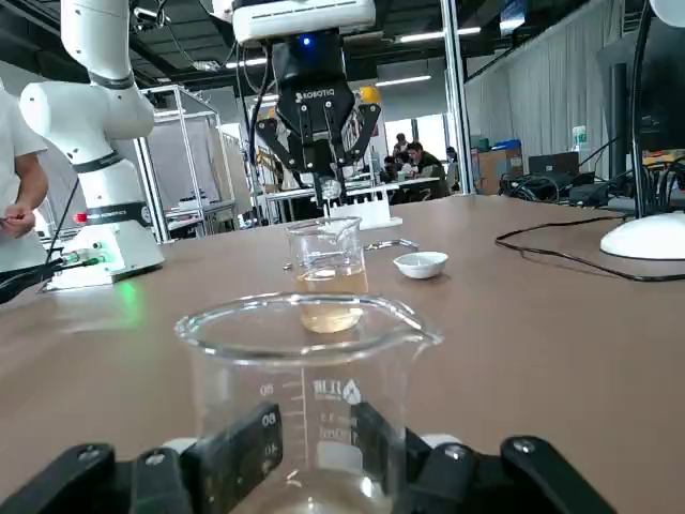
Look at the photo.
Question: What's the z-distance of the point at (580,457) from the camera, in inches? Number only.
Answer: 7.5

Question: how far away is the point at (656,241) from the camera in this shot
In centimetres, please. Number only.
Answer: 46.9

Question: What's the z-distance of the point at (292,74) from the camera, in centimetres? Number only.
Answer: 38.4

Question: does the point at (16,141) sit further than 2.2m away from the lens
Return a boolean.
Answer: False

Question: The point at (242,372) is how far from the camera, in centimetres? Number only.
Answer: 11.8

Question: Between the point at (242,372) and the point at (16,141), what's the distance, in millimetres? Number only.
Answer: 1637

